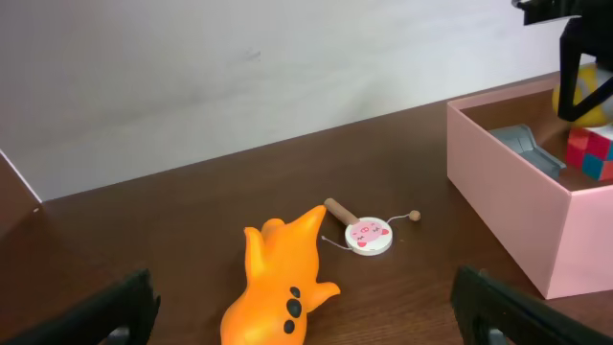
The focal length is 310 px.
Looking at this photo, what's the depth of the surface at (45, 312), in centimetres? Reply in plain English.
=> The depth of the surface at (45, 312) is 36.2 cm.
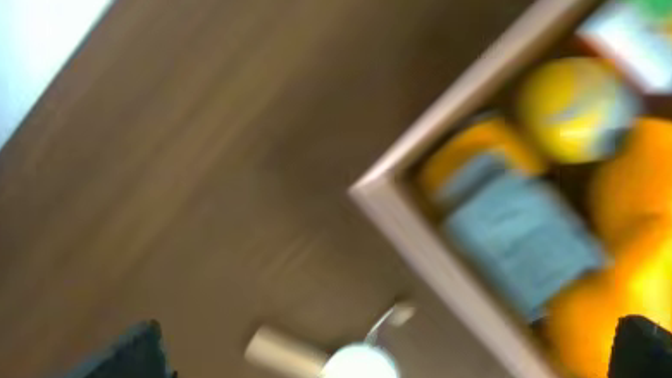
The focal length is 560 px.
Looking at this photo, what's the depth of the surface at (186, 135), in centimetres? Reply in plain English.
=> The depth of the surface at (186, 135) is 41.7 cm.
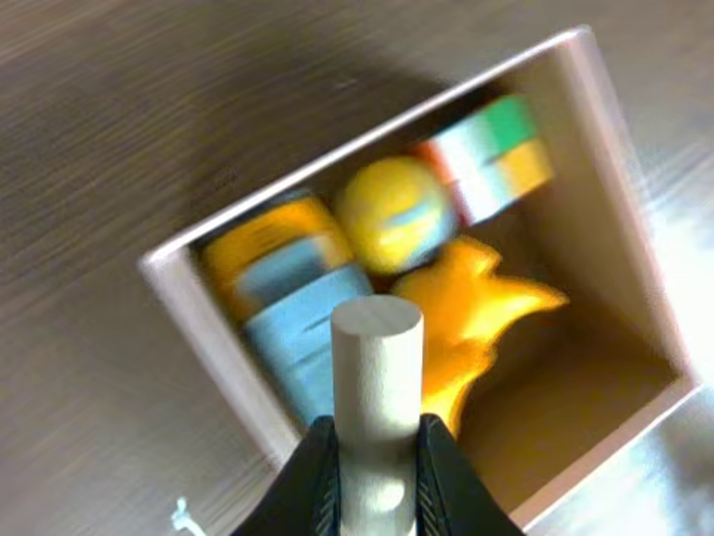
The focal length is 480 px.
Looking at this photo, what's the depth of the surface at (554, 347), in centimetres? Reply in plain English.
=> The depth of the surface at (554, 347) is 32.0 cm.
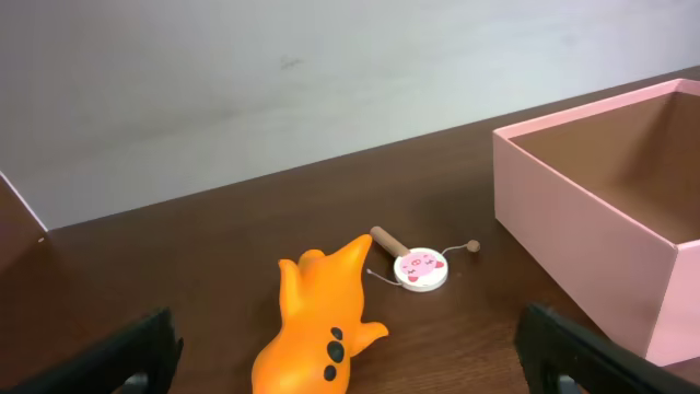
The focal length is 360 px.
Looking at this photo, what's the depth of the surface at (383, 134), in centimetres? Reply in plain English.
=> The depth of the surface at (383, 134) is 62.0 cm.
